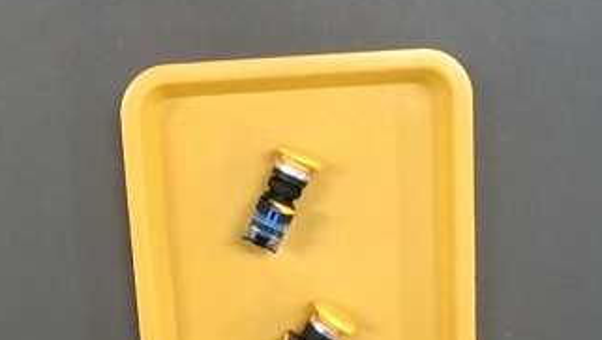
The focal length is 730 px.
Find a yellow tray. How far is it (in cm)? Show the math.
Position in the image: (377, 241)
Edges: (135, 274), (472, 256)
Span in pixels = sqrt((472 - 135)**2 + (274 - 256)**2) = 337 px
Physical span ~ 26.4 cm
Distance from the camera = focal length * physical span / span in pixels = 730 * 26.4 / 337 = 57.2 cm
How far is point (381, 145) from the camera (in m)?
0.573
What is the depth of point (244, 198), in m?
0.585
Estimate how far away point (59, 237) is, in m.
0.603
